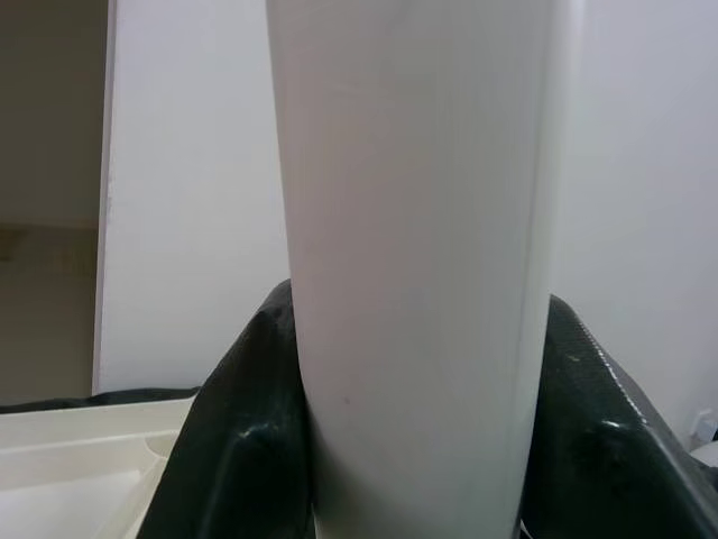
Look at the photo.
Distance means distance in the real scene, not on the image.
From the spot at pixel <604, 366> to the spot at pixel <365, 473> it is 35 mm.
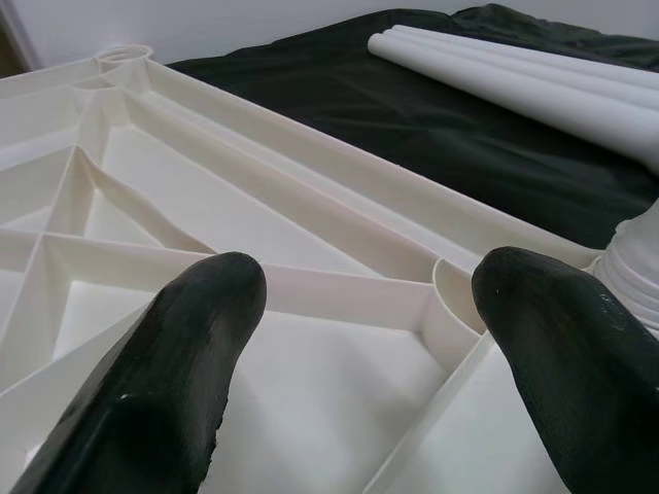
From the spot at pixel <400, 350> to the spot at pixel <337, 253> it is 68 mm.
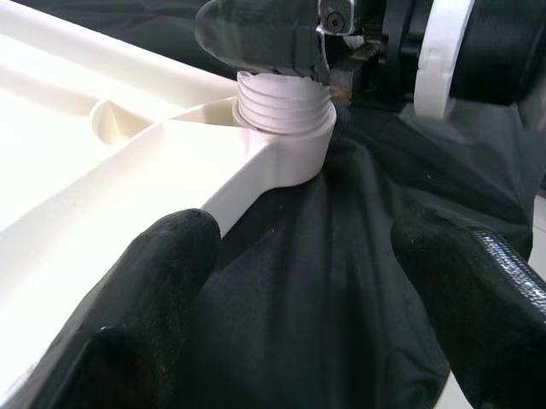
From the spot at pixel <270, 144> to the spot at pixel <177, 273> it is 85 mm.
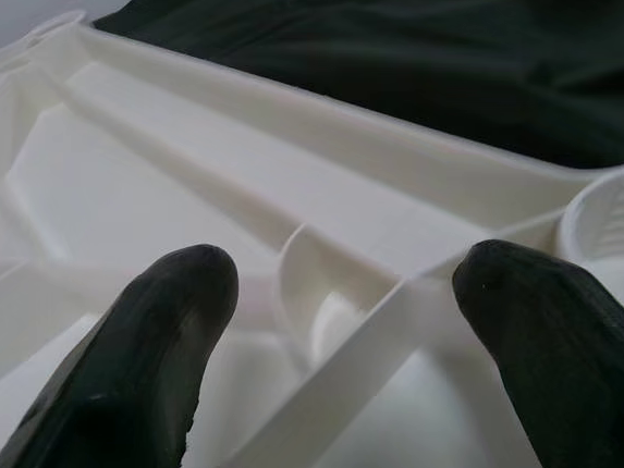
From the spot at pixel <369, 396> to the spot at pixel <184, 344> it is 64 mm.
